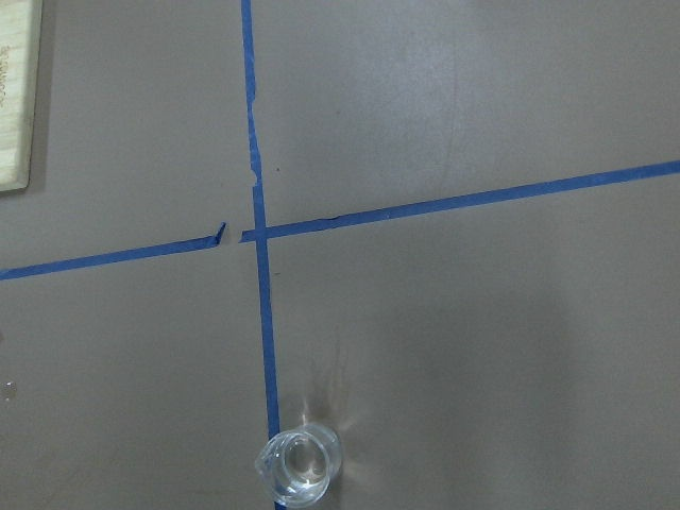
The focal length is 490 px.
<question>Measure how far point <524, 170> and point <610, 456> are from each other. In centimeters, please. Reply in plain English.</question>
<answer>From point <524, 170> to point <610, 456> it is 22 centimeters.</answer>
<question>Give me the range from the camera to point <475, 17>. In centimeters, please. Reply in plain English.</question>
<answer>The z-distance from the camera to point <475, 17> is 44 centimeters.</answer>
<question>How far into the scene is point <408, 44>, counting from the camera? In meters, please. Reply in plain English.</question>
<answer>Looking through the camera, point <408, 44> is about 0.44 meters away.</answer>
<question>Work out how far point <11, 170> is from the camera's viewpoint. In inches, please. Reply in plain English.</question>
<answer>Point <11, 170> is at a depth of 19 inches.</answer>
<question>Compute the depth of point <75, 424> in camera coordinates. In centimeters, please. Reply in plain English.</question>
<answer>Looking through the camera, point <75, 424> is about 43 centimeters away.</answer>
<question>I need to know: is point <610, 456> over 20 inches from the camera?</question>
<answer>no</answer>
